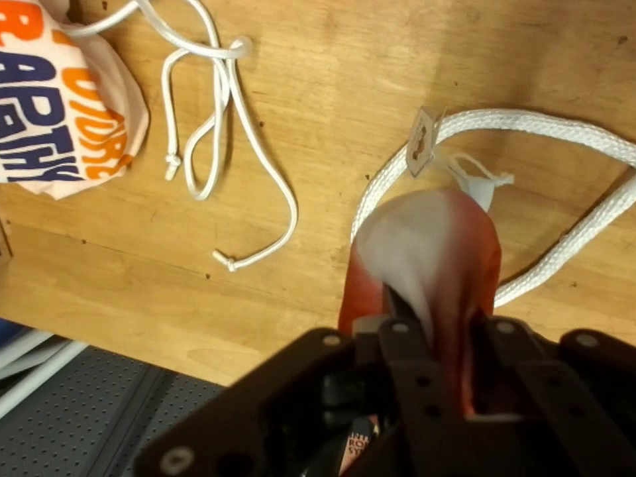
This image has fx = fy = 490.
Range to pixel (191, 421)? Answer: About 3.7 inches
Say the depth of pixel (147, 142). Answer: About 16.6 inches
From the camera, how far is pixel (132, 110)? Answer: About 15.1 inches
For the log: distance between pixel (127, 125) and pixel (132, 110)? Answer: About 0.6 inches
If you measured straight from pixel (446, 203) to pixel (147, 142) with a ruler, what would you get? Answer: About 12.9 inches
